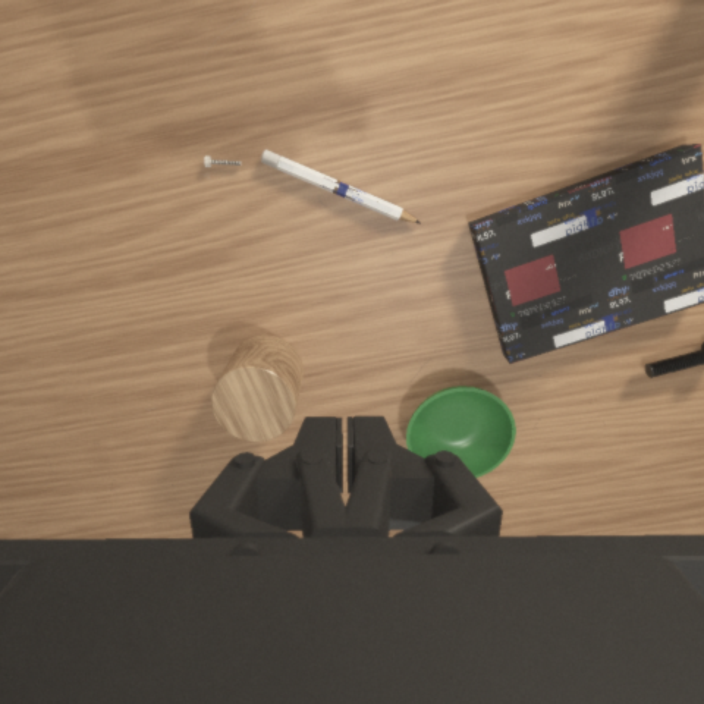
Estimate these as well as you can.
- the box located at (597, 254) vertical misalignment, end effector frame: up 8 mm
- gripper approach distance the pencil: 238 mm
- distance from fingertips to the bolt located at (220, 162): 266 mm
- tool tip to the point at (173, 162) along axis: 248 mm
